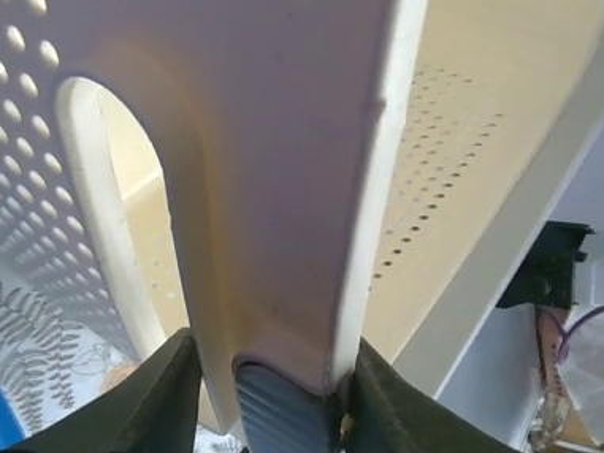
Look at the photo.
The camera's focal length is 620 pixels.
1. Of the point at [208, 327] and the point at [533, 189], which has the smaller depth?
point at [208, 327]
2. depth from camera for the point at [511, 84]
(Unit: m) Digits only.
0.401
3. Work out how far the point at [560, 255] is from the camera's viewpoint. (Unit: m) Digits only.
0.595
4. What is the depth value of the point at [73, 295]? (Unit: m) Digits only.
0.202
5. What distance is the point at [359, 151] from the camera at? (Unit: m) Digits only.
0.092
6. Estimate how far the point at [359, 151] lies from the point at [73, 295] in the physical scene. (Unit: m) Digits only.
0.143
